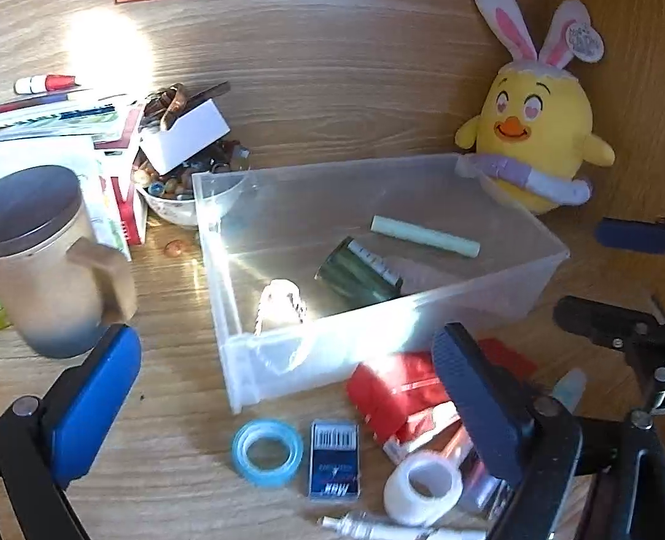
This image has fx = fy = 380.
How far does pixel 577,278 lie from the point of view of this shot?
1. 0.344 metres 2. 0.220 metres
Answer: 1.
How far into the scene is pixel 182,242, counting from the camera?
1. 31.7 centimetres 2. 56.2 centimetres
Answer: 1.
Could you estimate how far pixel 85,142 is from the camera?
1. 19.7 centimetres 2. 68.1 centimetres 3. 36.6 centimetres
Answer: 1.
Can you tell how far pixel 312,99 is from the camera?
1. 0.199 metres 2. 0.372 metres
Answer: 2.
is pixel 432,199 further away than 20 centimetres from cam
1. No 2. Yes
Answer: 2.
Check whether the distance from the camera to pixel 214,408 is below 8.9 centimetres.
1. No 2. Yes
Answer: 1.
